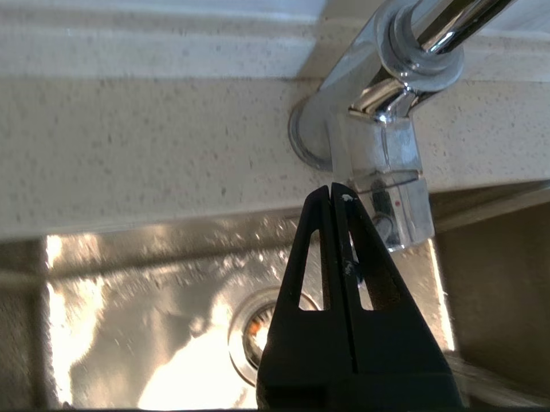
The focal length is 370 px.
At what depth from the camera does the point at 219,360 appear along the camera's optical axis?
43.1cm

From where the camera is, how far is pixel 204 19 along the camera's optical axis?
21.2cm

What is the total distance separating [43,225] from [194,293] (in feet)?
0.806

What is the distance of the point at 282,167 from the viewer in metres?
0.259

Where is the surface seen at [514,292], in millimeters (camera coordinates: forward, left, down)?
(372, -252, 92)

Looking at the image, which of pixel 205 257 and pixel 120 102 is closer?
pixel 120 102

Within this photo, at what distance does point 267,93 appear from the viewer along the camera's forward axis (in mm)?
267

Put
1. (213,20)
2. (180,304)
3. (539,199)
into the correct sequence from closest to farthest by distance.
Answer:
(213,20) < (539,199) < (180,304)

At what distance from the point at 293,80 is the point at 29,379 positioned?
38.6 centimetres

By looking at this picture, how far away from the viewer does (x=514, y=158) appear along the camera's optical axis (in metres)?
0.316

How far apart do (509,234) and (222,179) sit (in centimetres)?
31.0

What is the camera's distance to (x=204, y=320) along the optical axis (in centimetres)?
43.9

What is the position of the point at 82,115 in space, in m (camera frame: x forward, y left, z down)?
(0.238, 0.118, -0.056)

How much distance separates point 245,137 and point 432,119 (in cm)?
15.8

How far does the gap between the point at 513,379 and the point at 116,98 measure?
461 mm

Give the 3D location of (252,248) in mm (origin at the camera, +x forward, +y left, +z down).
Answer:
(456, 26, 52)

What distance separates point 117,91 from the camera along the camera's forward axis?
24.6 cm

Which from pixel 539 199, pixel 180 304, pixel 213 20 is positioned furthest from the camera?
pixel 180 304

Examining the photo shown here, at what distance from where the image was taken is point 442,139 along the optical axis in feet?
0.980

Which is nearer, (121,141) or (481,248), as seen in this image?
(121,141)

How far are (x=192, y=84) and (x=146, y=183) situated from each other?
75 mm

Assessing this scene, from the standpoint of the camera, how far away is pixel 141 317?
0.427m
